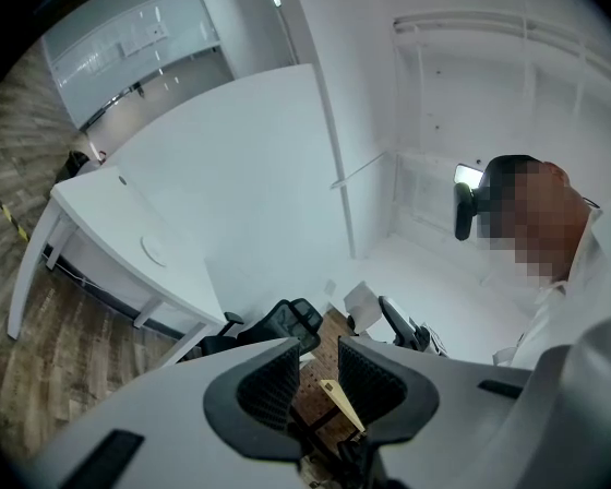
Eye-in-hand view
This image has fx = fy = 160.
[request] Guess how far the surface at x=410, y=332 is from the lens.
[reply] 206 mm
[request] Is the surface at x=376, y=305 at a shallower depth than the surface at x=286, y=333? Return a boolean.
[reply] true
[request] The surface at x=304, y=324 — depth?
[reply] 1269 mm
